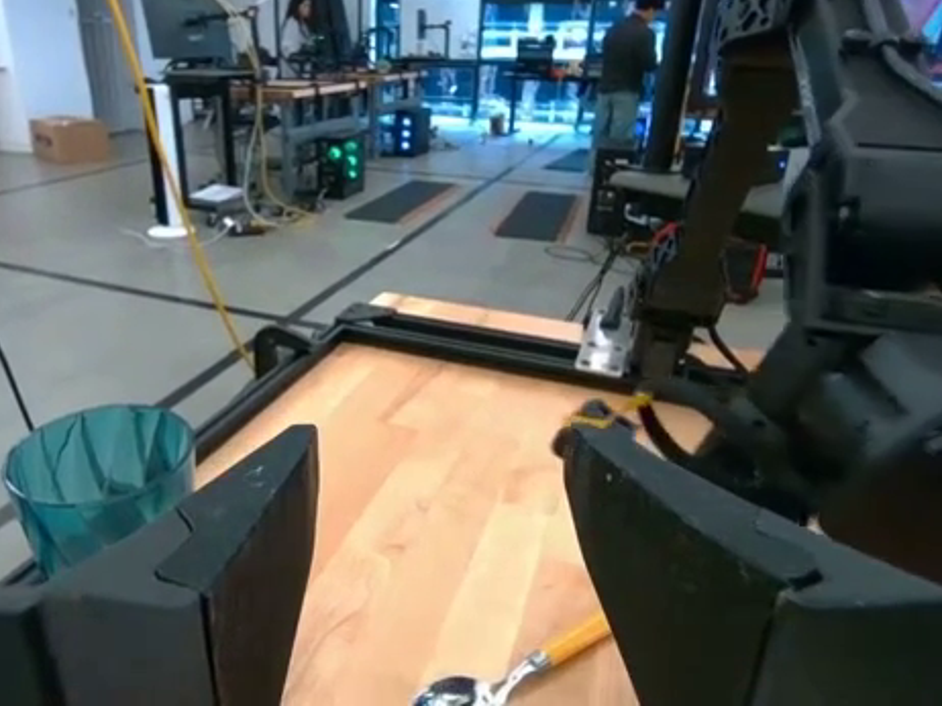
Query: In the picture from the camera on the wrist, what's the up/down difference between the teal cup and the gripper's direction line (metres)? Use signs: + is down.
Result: 0.133
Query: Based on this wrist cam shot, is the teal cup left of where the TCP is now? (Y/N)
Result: Y
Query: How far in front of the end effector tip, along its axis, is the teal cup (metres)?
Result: 0.227
